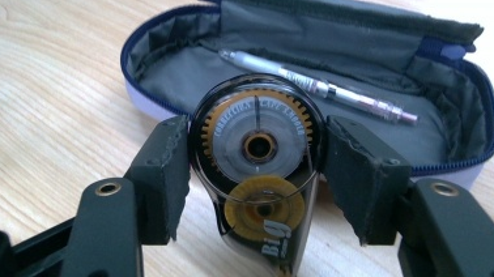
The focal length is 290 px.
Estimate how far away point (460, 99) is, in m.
0.175
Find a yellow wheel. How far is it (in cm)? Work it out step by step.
Position in the image: (251, 205)
Opposite edges: (227, 218), (300, 194)
Apparent size = sqrt((300 - 227)**2 + (218 - 194)**2) = 77 px
Physical size ~ 2.6 cm
Distance = focal length * physical size / apparent size = 290 * 2.6 / 77 = 9.8 cm
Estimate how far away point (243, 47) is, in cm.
23.6
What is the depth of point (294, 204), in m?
0.093
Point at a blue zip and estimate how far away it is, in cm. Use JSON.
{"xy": [173, 62], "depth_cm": 22.6}
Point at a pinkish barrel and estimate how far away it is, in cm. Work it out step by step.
Position in the image: (316, 85)
Opposite edges: (221, 51), (416, 122)
Apparent size = sqrt((416 - 221)**2 + (122 - 51)**2) = 208 px
Physical size ~ 14.9 cm
Distance = focal length * physical size / apparent size = 290 * 14.9 / 208 = 20.8 cm
